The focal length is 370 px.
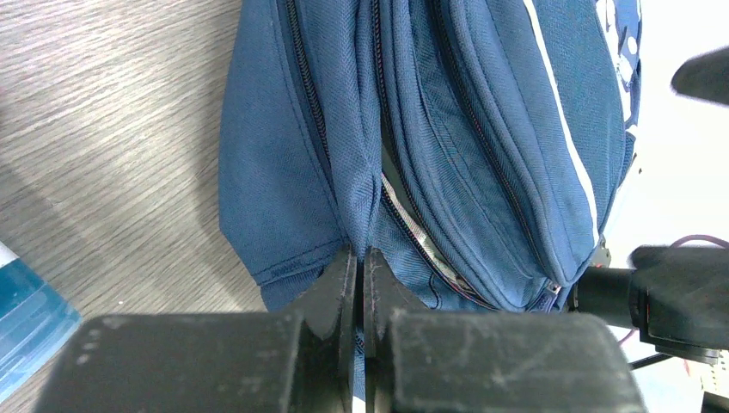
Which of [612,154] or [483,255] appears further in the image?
[612,154]

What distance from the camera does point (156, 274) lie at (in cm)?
17.8

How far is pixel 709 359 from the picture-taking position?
0.309 meters

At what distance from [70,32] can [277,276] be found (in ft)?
0.465

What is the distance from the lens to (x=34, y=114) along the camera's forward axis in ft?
0.506

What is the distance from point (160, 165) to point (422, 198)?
0.129 m

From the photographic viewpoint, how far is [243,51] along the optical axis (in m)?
0.160

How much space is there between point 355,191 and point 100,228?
124mm

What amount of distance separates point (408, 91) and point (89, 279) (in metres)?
0.158

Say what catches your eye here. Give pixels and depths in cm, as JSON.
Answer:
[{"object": "bag", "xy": [456, 129], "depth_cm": 15.8}]

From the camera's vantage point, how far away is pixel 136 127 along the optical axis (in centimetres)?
17.6

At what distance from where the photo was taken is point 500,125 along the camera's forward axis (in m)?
0.153

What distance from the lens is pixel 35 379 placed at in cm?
15.0

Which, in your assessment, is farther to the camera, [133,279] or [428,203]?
[133,279]

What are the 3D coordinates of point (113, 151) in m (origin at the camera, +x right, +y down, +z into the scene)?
(-0.116, -0.026, 0.170)

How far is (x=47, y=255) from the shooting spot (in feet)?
0.506

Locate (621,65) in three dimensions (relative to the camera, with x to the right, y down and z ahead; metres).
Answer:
(0.203, -0.112, 0.290)

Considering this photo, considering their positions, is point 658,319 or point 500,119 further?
point 658,319
